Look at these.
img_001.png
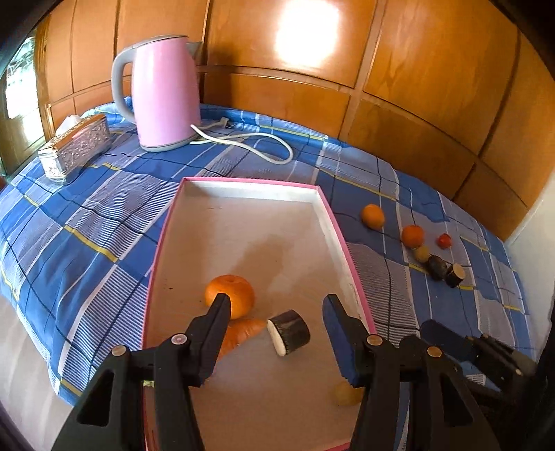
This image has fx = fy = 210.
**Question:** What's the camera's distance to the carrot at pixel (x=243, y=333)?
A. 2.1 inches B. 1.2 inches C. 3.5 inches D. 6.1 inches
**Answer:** D

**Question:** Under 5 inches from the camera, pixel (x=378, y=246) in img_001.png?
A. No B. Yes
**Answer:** A

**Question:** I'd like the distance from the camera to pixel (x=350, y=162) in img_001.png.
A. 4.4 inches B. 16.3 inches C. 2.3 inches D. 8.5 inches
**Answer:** B

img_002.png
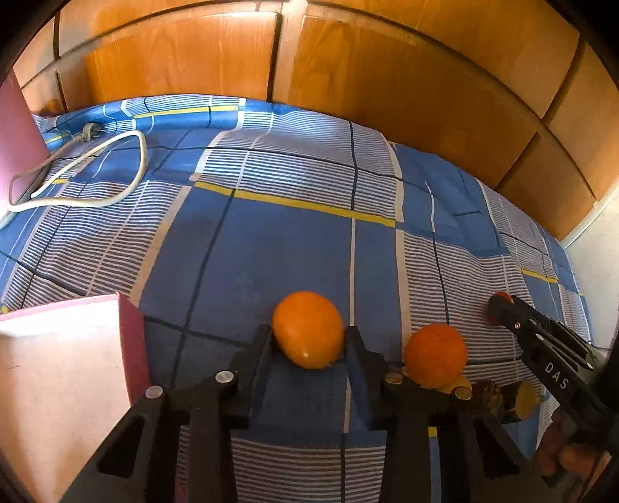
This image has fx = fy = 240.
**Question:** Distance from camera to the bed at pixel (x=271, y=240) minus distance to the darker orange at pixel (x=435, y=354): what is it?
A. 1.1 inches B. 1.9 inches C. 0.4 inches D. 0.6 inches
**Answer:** B

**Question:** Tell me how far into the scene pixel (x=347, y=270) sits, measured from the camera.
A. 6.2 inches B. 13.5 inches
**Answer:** A

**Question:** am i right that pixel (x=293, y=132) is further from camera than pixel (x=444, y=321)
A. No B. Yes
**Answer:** B

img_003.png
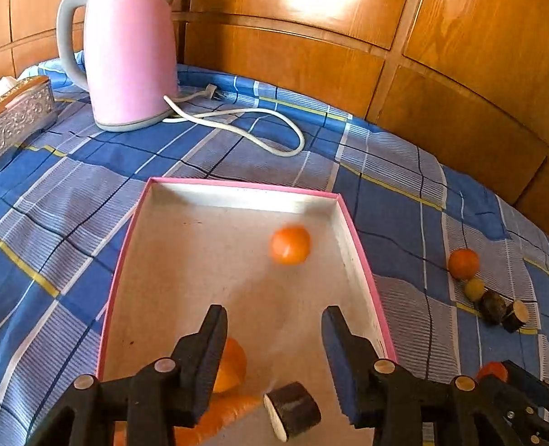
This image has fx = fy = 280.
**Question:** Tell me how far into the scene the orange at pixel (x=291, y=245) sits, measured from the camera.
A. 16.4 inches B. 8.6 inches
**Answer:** B

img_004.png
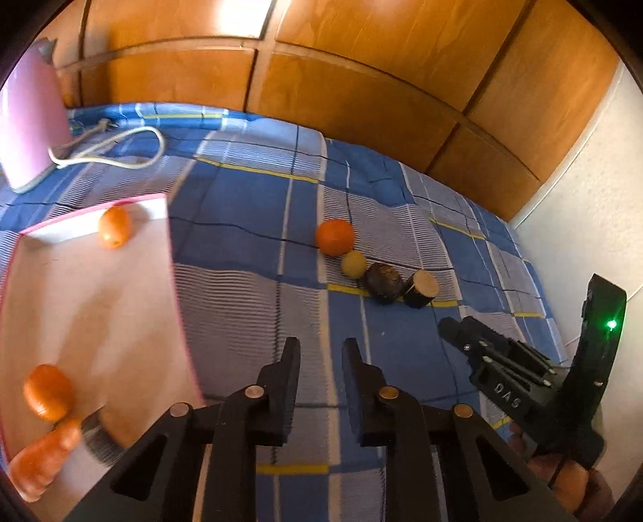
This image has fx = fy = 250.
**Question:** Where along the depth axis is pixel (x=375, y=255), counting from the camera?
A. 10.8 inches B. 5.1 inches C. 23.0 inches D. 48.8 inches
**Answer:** A

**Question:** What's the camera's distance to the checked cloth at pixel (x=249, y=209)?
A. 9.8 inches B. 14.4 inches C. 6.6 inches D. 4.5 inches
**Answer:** A

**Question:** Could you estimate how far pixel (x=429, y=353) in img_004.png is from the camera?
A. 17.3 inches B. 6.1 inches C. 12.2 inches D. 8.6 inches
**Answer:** D

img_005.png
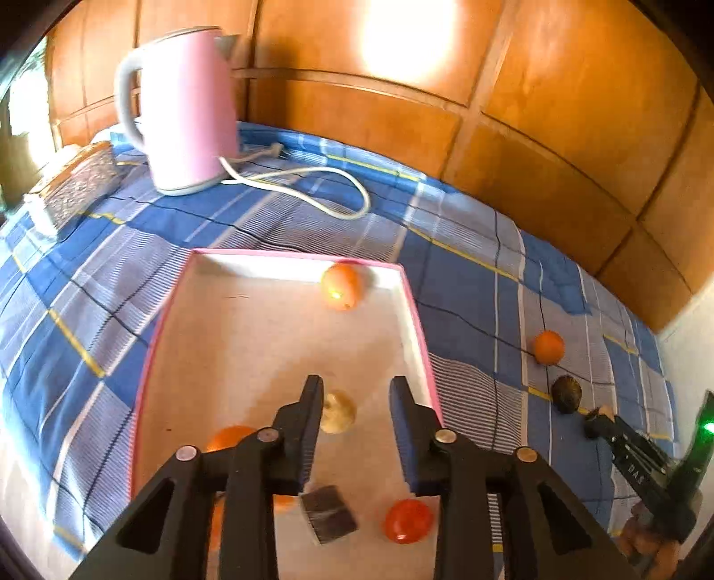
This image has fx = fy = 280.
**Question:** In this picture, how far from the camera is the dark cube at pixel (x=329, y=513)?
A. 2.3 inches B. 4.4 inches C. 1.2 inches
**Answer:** B

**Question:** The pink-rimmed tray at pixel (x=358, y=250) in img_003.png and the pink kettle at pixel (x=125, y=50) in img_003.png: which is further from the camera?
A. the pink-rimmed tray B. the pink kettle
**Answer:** B

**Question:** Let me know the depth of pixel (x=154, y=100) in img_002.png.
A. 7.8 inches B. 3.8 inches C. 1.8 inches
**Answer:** A

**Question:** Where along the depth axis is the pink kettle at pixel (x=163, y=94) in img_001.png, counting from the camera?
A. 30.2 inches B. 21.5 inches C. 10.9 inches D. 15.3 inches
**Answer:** C

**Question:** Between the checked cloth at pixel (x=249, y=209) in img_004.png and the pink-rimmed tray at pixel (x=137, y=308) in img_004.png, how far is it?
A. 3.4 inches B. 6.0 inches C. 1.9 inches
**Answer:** B

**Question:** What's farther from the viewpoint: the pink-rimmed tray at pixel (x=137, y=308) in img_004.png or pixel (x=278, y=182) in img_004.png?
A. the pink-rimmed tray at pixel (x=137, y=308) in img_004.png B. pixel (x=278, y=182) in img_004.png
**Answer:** B

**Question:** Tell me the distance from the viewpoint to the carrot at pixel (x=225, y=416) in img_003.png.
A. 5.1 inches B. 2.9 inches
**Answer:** A

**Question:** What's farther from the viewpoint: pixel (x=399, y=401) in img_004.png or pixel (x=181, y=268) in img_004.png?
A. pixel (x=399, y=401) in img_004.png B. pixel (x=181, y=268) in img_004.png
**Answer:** B

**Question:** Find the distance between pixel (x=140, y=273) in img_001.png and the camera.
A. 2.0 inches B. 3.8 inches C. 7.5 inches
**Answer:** C

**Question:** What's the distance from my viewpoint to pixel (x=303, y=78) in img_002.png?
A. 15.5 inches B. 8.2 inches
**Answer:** B

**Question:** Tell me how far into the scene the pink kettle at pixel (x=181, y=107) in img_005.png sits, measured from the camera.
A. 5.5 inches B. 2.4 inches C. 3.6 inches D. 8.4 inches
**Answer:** D

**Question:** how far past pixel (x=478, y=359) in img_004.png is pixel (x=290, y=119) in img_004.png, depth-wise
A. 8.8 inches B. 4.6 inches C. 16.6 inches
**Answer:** A

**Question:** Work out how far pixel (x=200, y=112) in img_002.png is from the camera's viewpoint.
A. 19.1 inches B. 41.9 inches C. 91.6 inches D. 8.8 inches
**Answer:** D

